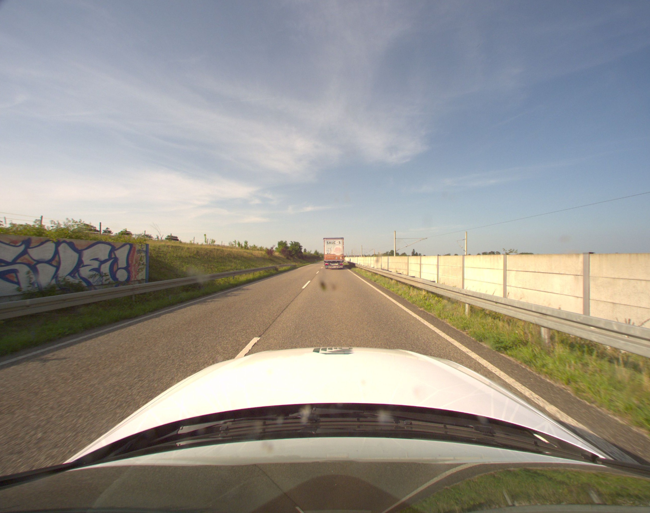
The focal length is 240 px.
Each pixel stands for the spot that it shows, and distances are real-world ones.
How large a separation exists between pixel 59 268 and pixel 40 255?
0.65 m

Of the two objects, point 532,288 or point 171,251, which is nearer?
point 532,288

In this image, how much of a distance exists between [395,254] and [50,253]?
135 ft

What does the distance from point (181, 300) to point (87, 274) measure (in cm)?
330

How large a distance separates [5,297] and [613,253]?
67.1ft

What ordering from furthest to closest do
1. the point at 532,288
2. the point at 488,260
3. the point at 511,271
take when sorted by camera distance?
the point at 488,260 → the point at 511,271 → the point at 532,288

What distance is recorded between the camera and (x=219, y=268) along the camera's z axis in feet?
71.1

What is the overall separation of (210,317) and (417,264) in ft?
98.1

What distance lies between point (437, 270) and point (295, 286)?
18.7 meters

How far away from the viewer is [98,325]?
18.5 ft

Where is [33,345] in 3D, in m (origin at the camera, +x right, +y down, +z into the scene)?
(-5.38, 1.62, 4.43)

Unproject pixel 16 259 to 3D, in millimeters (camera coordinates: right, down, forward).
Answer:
(-8496, 110, 6603)

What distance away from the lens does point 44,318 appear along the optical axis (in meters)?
6.89

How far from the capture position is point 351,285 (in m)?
13.4

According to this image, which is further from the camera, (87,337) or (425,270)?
(425,270)

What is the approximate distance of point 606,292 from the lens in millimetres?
10151

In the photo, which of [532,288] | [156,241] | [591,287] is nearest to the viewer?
[591,287]

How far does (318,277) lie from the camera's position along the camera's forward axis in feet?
65.1

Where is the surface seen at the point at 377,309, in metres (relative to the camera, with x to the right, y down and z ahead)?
(1.36, 1.55, 6.95)

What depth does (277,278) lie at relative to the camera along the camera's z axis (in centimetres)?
1919

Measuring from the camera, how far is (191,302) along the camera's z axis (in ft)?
28.8

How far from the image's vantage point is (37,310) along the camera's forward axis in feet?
16.7

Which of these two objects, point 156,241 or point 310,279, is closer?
point 310,279
